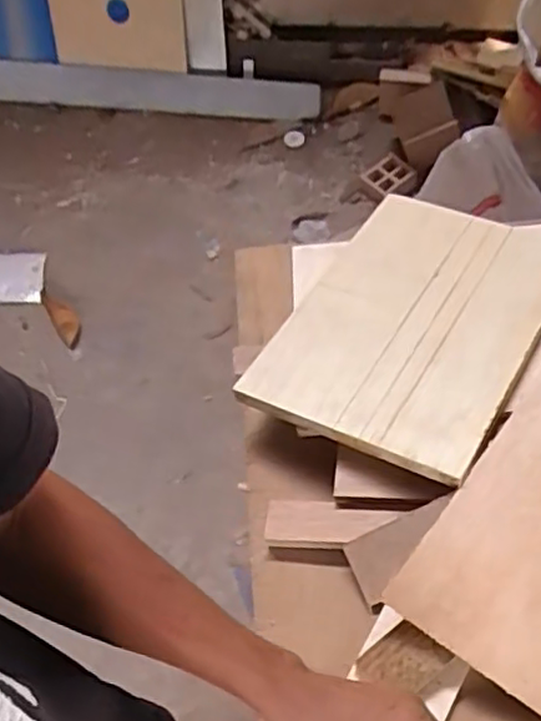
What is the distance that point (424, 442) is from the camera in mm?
581

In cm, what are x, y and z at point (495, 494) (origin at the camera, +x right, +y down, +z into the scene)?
(18.8, 11.1, 54.7)

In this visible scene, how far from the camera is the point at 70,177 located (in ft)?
6.658

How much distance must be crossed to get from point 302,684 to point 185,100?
5.977ft

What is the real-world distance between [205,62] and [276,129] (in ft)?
0.754

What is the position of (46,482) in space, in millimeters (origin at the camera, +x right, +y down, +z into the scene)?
(-130, 77, 441)

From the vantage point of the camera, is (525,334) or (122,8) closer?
(525,334)

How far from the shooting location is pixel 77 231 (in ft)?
6.369

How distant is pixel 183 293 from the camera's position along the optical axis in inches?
70.28

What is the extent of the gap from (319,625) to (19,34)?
190.4 cm

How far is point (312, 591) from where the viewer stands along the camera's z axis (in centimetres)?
60.6

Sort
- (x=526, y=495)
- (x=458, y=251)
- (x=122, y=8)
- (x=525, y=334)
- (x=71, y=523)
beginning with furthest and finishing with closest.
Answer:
(x=122, y=8) → (x=458, y=251) → (x=525, y=334) → (x=526, y=495) → (x=71, y=523)

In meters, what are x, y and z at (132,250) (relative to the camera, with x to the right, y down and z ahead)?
(-0.313, -0.245, 1.888)

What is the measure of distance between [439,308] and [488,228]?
0.128 meters

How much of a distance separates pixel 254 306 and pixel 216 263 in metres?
1.026

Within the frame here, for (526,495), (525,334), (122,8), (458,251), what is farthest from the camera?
(122,8)

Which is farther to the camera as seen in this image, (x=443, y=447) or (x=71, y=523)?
(x=443, y=447)

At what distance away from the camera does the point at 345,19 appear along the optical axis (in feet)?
7.373

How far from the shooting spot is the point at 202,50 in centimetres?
202.9

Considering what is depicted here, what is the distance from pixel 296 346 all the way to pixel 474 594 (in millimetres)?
292

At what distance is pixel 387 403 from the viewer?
0.614 metres

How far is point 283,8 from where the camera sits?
2.284 metres
